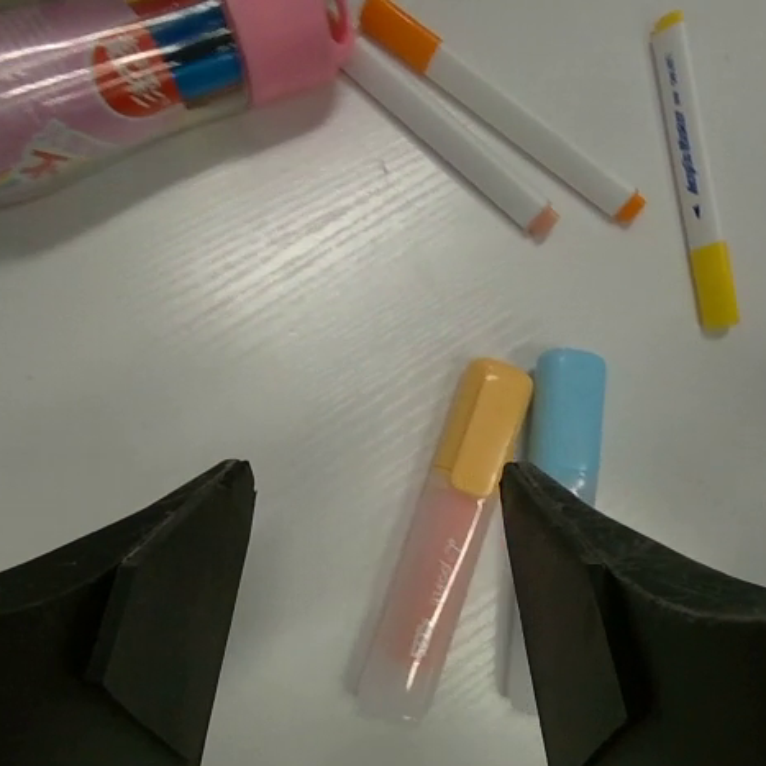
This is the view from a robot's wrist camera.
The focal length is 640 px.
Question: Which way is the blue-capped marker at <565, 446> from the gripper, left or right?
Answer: That's right.

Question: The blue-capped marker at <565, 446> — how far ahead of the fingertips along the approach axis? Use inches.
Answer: About 1.5 in.

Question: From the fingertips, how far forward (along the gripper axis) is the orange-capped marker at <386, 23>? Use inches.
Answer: Something like 6.4 in.

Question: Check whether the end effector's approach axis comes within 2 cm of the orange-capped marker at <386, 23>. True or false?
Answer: false

